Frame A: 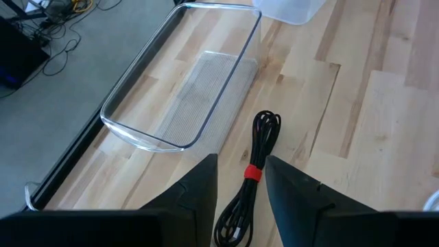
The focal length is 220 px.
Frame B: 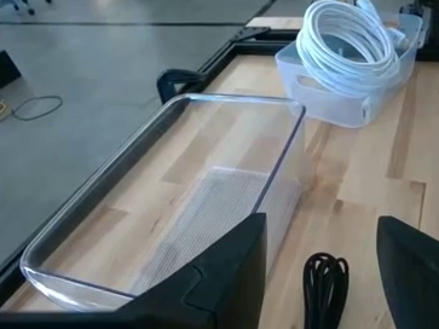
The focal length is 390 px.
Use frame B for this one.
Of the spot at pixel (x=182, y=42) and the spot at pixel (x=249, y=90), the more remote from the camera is the spot at pixel (x=182, y=42).
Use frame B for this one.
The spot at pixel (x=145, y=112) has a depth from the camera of 2.3 meters.
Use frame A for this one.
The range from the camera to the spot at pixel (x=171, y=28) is 0.5 meters.
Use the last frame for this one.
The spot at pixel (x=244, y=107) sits 0.6 meters from the camera.
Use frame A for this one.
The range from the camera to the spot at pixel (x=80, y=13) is 2.4 meters.
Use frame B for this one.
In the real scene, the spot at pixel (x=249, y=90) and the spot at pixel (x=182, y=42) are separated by 2.5 meters, point to point.
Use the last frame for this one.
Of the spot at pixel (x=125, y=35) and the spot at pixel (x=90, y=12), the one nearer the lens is the spot at pixel (x=125, y=35).
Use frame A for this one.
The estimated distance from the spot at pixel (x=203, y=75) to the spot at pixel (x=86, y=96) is 1.7 meters.
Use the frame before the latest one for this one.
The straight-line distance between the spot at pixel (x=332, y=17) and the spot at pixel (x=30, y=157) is 2.1 meters.
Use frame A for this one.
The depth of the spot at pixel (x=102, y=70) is 1.9 meters.
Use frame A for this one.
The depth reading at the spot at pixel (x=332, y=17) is 0.4 meters.
